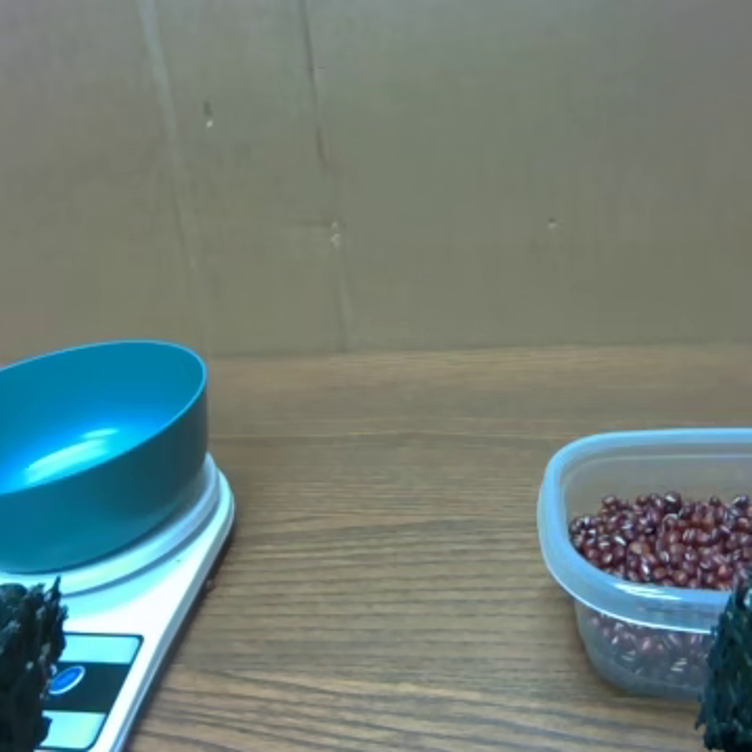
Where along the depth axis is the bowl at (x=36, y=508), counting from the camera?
Looking through the camera, the bowl at (x=36, y=508) is about 30.1 cm away.

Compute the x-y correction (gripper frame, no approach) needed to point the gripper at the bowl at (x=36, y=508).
To line the gripper up with the bowl at (x=36, y=508) in its own frame, it should move 16.0 cm to the left and 10.9 cm down.

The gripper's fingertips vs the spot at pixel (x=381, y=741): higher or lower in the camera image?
The gripper's fingertips are higher in the camera image.

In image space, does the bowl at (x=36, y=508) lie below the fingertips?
No.

